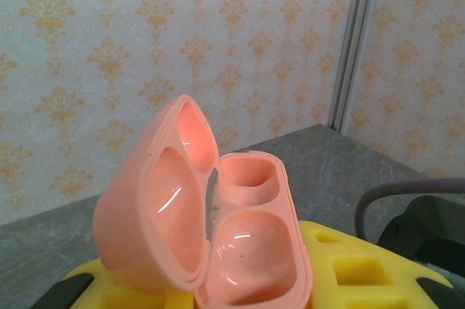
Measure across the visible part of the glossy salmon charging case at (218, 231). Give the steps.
True size ≈ 4.0 cm
Opposite edges: (121, 166), (309, 293)
Size in the image = √((309 - 121)² + (293 - 166)²) = 227 px
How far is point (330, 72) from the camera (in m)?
0.832
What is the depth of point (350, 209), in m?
0.568
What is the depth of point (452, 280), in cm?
16.1
